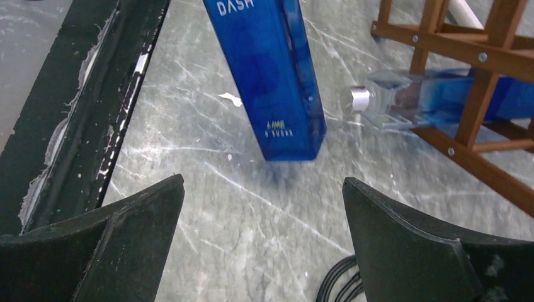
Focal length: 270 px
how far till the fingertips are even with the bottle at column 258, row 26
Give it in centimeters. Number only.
12.2
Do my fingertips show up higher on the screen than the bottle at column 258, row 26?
no
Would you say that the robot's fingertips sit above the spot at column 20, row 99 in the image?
no
